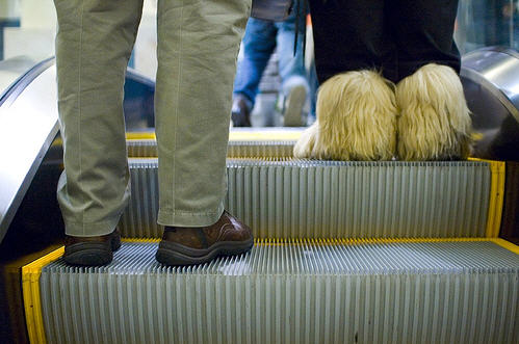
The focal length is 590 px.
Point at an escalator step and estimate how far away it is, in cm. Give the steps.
Position in the image: (339, 200)
Edges: (130, 203), (501, 200)
Size in the image = sqrt((501 - 130)**2 + (203 - 200)**2) = 371 px
Physical size ~ 86.1 cm
Distance = focal length * physical size / size in the image = 590 * 86.1 / 371 = 136.9 cm
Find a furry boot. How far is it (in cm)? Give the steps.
Position in the image: (352, 120)
Edges: (295, 157), (391, 84)
Size in the image = sqrt((391 - 295)**2 + (157 - 84)**2) = 121 px
Physical size ~ 30.6 cm
Distance = focal length * physical size / size in the image = 590 * 30.6 / 121 = 149.2 cm
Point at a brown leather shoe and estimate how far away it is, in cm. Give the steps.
Position in the image: (204, 242)
Edges: (155, 255), (252, 233)
Size in the image = sqrt((252 - 155)**2 + (255 - 233)**2) = 99 px
Physical size ~ 19.4 cm
Distance = focal length * physical size / size in the image = 590 * 19.4 / 99 = 115.6 cm
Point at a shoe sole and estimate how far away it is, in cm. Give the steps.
Position in the image: (199, 255)
Edges: (155, 257), (252, 246)
Size in the image = sqrt((252 - 155)**2 + (257 - 246)**2) = 98 px
Physical size ~ 18.9 cm
Distance = focal length * physical size / size in the image = 590 * 18.9 / 98 = 113.8 cm
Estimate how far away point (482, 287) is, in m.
1.143
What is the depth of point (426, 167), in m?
1.367
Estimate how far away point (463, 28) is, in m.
1.874
